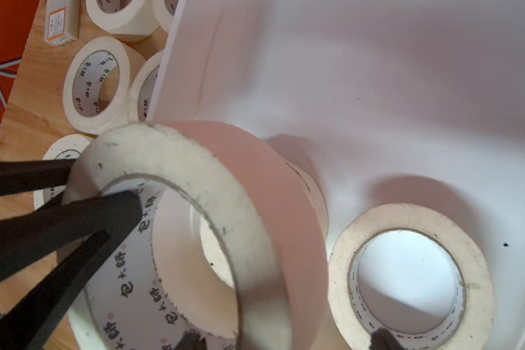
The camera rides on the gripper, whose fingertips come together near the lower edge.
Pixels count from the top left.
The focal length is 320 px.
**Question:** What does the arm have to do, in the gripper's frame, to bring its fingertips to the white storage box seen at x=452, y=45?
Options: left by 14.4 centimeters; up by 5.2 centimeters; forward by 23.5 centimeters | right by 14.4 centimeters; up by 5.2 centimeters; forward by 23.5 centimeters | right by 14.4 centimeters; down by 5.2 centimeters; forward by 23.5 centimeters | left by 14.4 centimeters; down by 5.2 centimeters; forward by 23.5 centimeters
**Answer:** right by 14.4 centimeters; up by 5.2 centimeters; forward by 23.5 centimeters

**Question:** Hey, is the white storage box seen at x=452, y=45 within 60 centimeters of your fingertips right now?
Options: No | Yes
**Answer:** Yes

